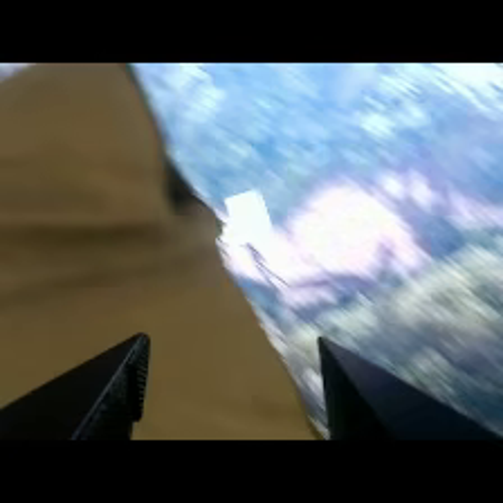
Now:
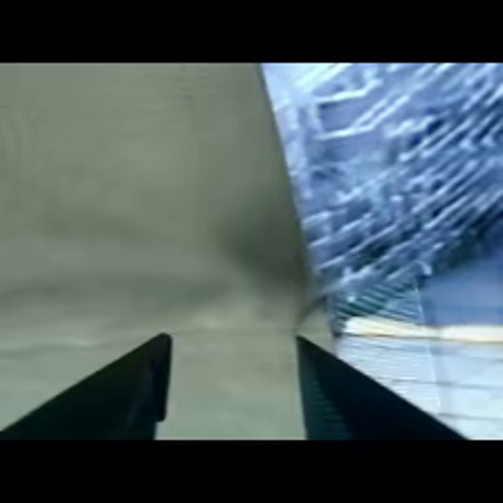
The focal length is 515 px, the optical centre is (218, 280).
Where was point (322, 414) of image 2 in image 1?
on the gripper
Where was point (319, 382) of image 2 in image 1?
on the gripper
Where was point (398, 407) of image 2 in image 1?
on the gripper
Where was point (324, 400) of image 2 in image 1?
on the gripper
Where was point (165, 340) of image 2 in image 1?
on the gripper
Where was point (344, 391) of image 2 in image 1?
on the gripper
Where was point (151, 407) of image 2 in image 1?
on the gripper
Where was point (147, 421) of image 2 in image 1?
on the gripper
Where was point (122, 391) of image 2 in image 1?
on the gripper
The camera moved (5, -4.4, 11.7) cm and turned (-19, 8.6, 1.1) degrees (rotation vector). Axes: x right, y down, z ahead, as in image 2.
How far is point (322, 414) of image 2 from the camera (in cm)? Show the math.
In image 1: it moves with the camera, so can't triangulate
Depth by eye: about 13.8 cm
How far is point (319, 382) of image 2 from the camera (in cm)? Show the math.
In image 1: it moves with the camera, so can't triangulate
Depth by eye: about 13.8 cm
